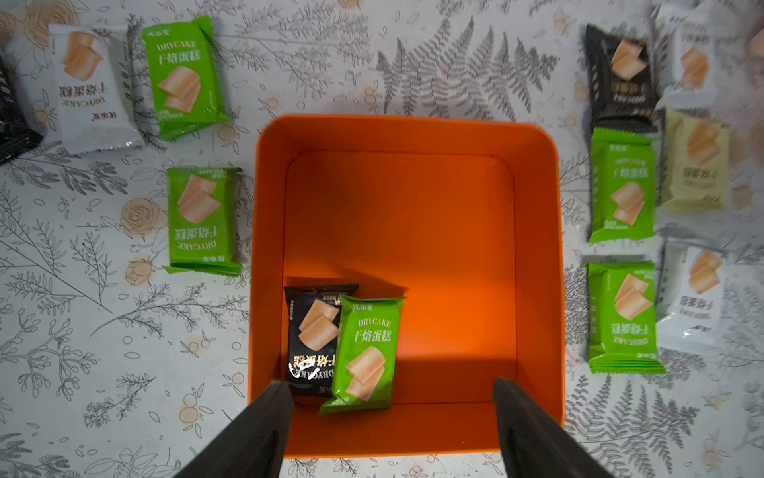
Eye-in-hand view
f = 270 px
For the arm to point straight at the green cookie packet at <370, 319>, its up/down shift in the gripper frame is 4.0 centimetres down.
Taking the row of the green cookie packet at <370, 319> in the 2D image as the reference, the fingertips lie below it.
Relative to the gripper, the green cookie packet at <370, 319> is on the left.
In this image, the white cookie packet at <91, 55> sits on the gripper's left.
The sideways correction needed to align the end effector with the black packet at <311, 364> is 5.3 centimetres left.
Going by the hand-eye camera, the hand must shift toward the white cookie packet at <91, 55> up.
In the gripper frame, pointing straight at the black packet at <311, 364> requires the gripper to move down.
